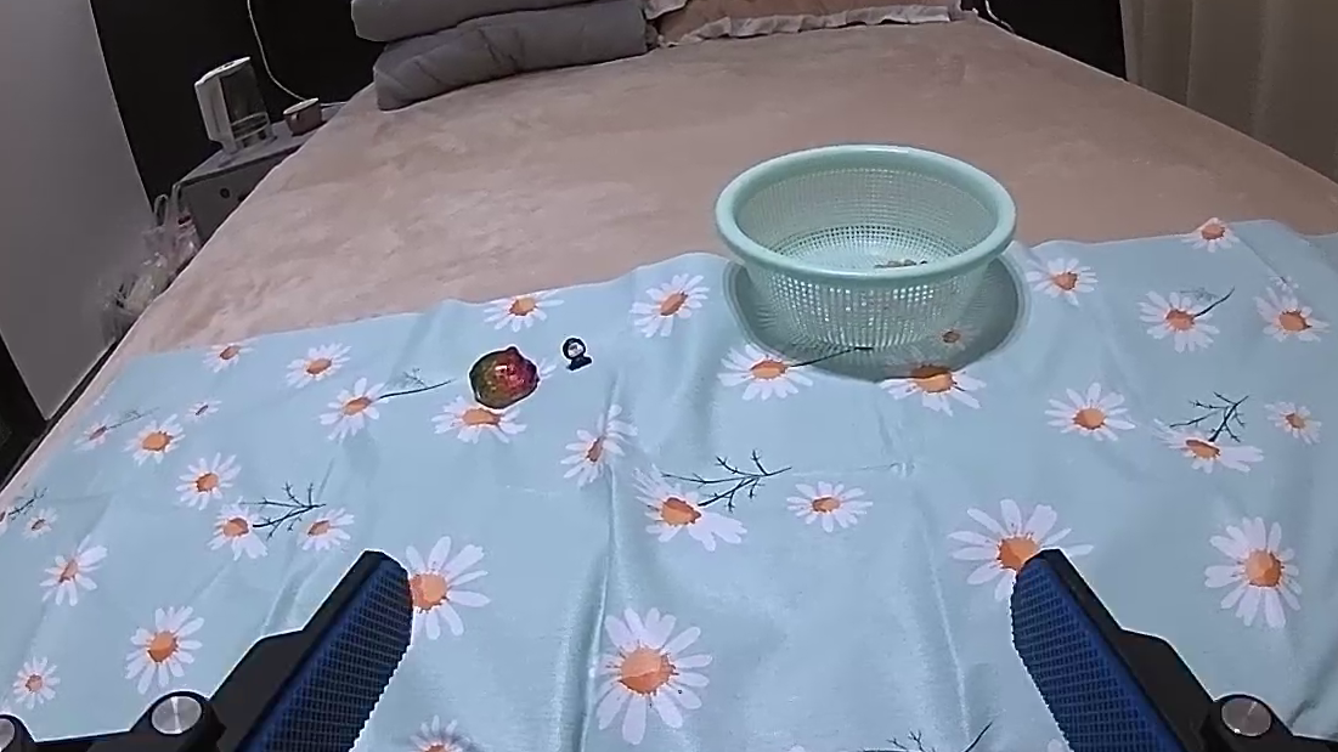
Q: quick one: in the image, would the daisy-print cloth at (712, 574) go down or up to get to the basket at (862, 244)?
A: up
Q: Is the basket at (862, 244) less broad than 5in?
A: no
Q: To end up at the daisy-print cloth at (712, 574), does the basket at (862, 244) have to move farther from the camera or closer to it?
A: closer
